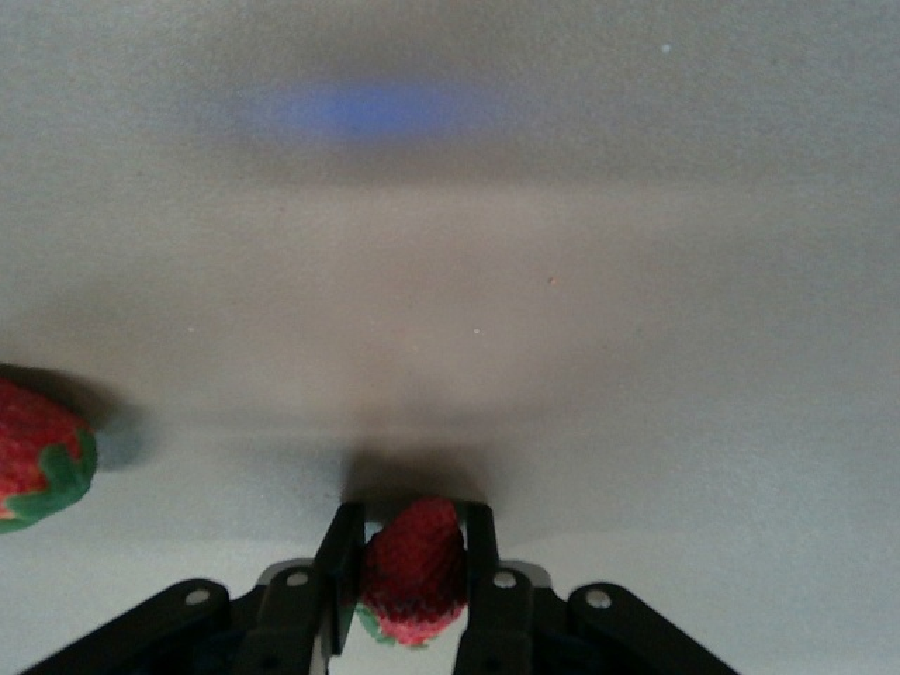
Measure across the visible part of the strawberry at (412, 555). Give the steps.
Real size: about 3.4 cm
Endpoints: (412, 505), (412, 646)
Size in the image = 646 - 505 = 141 px
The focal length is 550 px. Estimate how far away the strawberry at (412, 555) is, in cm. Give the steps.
Distance = focal length * real size / size in the image = 550 * 3.4 / 141 = 13.3 cm
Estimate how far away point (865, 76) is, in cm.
9.9
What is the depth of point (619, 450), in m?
0.148
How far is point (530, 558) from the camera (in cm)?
17.2
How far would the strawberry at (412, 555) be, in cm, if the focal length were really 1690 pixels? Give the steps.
Distance = focal length * real size / size in the image = 1690 * 3.4 / 141 = 40.8 cm
